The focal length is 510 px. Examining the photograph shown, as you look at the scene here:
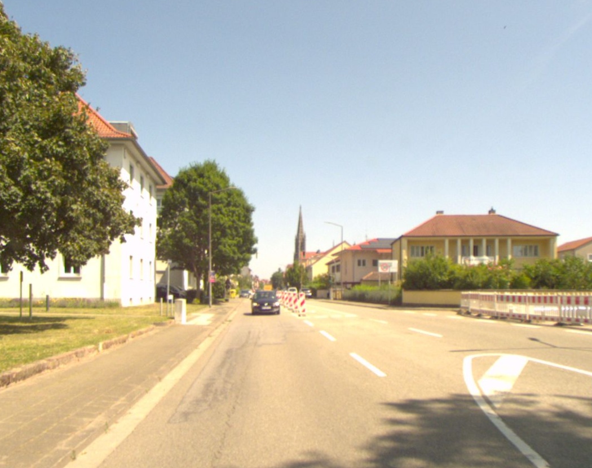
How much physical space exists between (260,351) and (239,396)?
5311 mm

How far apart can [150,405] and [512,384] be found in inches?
222

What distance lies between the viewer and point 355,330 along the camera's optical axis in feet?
60.4

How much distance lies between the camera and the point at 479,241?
181 ft

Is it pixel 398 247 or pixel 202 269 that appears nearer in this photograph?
pixel 202 269

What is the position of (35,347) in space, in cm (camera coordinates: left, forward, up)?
(583, 1091, -250)

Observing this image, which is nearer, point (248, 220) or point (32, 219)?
point (32, 219)

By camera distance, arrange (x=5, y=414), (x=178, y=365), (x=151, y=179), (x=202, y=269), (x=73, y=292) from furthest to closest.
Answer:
(x=202, y=269) > (x=151, y=179) > (x=73, y=292) > (x=178, y=365) > (x=5, y=414)

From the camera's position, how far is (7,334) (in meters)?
14.4

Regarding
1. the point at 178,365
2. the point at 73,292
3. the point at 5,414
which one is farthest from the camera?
the point at 73,292

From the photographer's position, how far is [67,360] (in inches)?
362

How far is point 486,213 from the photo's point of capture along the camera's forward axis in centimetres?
5836

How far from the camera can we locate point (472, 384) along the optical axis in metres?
8.19

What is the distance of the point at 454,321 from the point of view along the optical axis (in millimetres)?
21925

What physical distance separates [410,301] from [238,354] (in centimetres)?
2562

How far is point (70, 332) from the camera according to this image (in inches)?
574

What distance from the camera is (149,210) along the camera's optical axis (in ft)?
127

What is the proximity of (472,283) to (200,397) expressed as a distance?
27.2 meters

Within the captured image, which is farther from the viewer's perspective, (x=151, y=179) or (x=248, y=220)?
(x=248, y=220)

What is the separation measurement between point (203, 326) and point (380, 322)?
291 inches

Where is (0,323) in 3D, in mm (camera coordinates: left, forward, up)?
(11026, 18274, -3337)

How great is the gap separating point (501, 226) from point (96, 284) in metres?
41.4

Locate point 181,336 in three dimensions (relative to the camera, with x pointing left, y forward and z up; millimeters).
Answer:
(3760, 16204, -3333)
